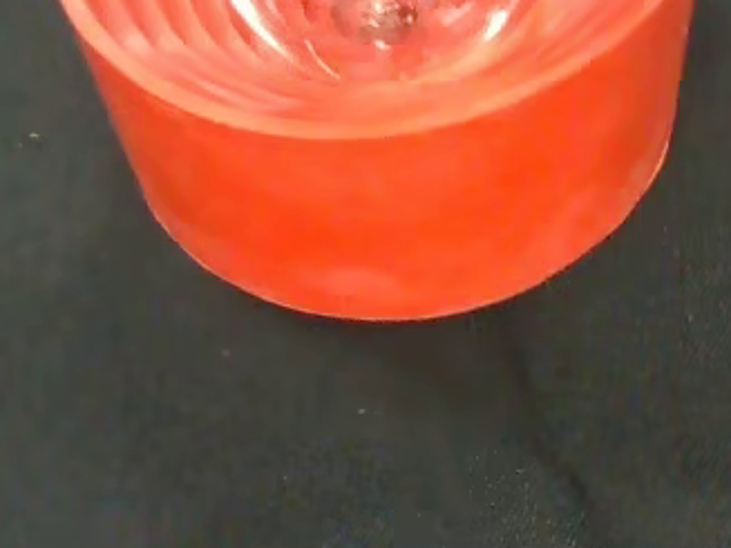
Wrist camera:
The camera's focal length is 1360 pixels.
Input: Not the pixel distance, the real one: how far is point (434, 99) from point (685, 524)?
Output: About 6.9 cm, straight-line.
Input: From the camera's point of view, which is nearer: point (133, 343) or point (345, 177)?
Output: Point (345, 177) is closer to the camera.
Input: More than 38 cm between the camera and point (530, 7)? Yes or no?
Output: no
